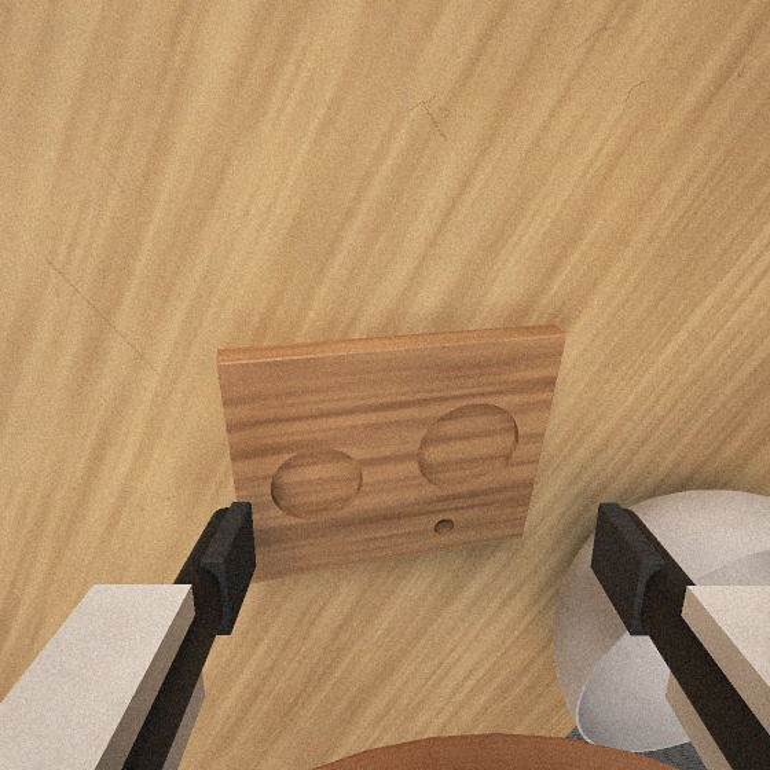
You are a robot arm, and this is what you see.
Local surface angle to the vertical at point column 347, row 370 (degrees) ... 90
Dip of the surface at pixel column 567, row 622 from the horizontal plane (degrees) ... 72
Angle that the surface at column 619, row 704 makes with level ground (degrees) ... 74
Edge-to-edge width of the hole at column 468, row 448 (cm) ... 4
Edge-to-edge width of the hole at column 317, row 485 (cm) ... 3
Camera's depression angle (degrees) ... 56
